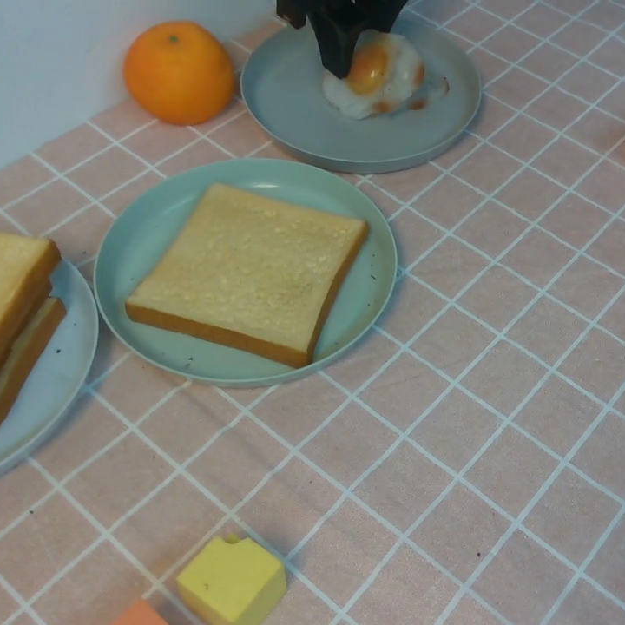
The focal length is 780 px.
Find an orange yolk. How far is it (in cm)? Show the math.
Position in the image: (365, 79)
Opposite edges: (359, 94), (377, 45)
Size in pixels = √((377 − 359)² + (94 − 45)²) = 52 px
Actual size ≈ 3.8 cm
Distance from the camera = focal length × actual size / size in pixels = 780 × 3.8 / 52 = 57.0 cm
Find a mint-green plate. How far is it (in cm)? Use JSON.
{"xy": [287, 180], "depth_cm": 55.8}
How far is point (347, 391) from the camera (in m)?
0.470
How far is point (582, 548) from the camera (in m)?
0.418
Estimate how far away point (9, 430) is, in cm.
44.1
